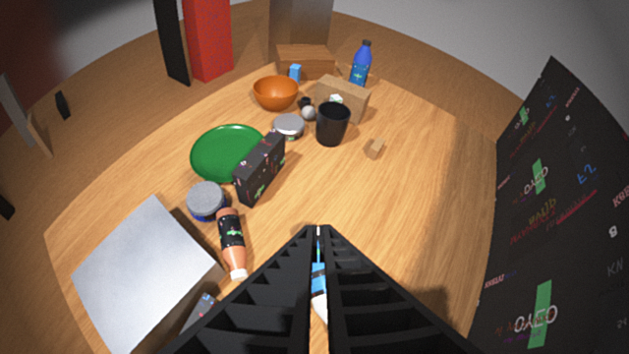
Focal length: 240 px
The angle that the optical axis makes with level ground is 52°.
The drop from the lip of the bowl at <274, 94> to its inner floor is 2.6 inches.
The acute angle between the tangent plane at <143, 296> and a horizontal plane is 0°.
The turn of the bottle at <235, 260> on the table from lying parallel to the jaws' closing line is 71°.
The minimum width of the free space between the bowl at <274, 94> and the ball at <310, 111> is 1.4 inches.
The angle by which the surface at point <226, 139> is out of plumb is 89°.
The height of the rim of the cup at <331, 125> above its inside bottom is 3.6 inches.
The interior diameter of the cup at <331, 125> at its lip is 3.0 inches.
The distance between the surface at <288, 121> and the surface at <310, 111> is 2.9 inches.
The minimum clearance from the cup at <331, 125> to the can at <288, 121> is 1.1 inches.
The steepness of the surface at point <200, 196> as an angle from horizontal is 0°.
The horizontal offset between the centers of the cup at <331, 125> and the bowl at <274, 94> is 8.3 inches.
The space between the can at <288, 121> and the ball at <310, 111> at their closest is 0.7 inches.
